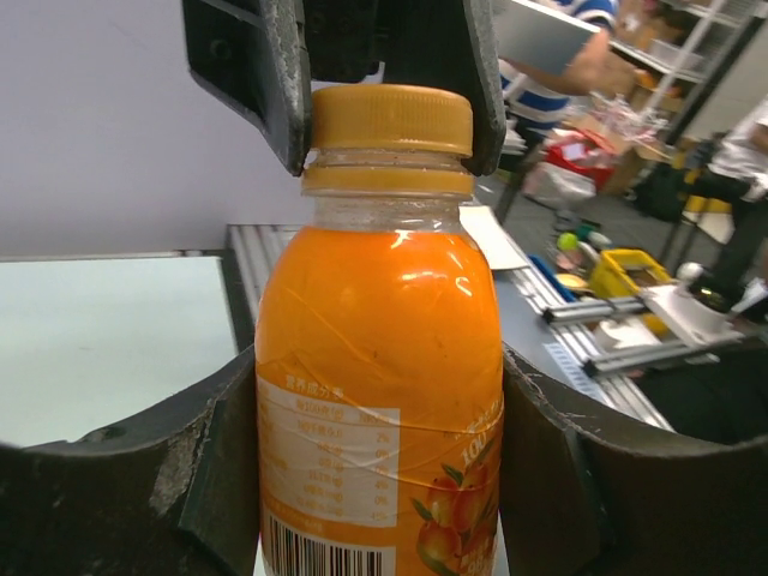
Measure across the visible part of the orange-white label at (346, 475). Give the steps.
True span ≈ 5.1 cm
Endpoints: (262, 475), (497, 475)
Span in pixels = 497 − 262 = 235 px
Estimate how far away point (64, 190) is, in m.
0.655
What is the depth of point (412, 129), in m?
0.090
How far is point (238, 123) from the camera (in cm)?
68.6
